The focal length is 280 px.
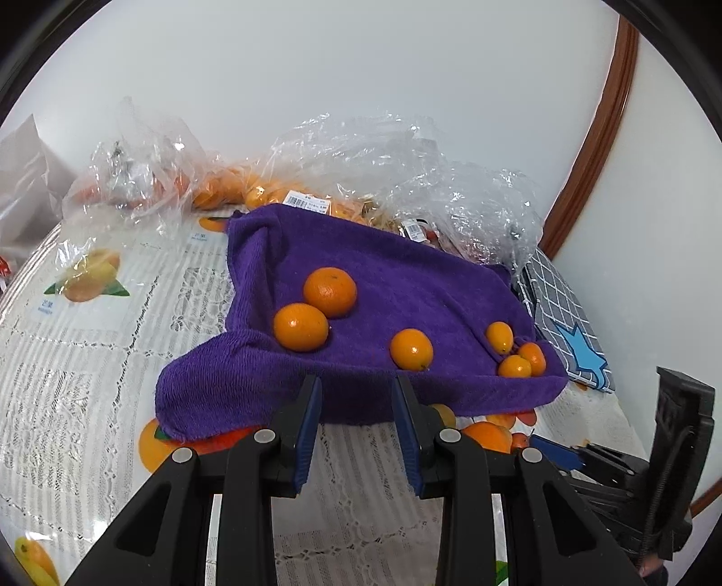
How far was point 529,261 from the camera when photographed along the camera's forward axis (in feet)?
1.375

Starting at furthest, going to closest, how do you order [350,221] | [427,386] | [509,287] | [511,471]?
[509,287] → [350,221] → [427,386] → [511,471]

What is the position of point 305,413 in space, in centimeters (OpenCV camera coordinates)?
(-1.7, 3.4, 9.0)

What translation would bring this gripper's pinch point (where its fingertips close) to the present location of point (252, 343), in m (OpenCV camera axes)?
(-0.053, -0.019, 0.004)

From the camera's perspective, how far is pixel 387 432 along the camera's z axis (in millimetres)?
168

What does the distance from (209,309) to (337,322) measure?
100 millimetres

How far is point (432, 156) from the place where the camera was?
0.402 metres

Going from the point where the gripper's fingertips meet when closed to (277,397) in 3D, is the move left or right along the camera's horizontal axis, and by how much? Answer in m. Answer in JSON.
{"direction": "left", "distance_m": 0.041}

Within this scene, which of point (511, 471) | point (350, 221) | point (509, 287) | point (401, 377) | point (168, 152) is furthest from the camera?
point (509, 287)

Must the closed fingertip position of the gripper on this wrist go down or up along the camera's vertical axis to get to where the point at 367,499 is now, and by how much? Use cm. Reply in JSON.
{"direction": "down", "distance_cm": 6.8}

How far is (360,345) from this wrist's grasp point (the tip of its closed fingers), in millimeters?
80

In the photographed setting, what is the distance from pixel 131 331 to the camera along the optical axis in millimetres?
141

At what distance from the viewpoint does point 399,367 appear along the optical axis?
0.639 ft

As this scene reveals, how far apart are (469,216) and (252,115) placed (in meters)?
0.379

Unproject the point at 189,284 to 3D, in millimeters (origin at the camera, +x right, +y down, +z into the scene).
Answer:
(-135, -23, 195)

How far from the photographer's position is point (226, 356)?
0.122m

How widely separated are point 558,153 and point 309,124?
24.03 inches

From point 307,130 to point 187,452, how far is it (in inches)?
15.40

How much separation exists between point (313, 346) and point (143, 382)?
0.112 meters

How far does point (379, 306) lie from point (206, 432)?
18.4 centimetres

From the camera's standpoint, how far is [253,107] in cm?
30.5

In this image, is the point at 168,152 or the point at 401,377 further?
the point at 168,152

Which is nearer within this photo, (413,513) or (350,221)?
(413,513)

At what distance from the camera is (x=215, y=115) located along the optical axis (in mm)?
293

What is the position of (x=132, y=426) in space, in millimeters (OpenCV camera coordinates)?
(-119, 60, 102)

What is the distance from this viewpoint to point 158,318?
0.159 metres
